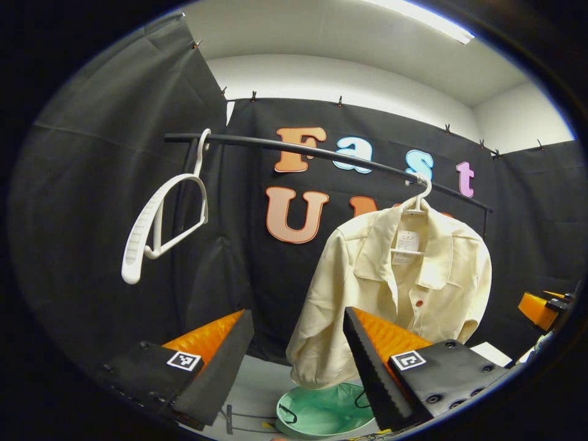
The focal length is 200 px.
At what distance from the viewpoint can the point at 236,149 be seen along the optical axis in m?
0.997

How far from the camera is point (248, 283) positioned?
42.06 inches

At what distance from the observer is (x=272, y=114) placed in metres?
1.047

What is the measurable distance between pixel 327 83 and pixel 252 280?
1583 mm

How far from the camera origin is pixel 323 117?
3.372 ft

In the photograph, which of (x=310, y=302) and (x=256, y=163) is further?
(x=256, y=163)

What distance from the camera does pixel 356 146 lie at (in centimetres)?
95.3

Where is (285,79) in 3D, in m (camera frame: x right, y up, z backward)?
(-0.073, 1.169, -1.072)

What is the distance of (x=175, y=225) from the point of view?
0.887 feet

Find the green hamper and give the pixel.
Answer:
(326, 413)

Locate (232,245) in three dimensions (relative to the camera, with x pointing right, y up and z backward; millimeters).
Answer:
(-331, -150, -1007)

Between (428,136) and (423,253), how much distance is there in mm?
1025

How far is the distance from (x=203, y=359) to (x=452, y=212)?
117.4 centimetres

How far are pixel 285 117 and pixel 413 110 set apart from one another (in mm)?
880

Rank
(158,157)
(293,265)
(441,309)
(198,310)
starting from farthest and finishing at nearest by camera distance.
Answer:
(293,265) > (198,310) > (158,157) > (441,309)

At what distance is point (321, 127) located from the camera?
102.4cm

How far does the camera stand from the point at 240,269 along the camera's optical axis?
1040 mm

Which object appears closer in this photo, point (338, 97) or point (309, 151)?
point (309, 151)
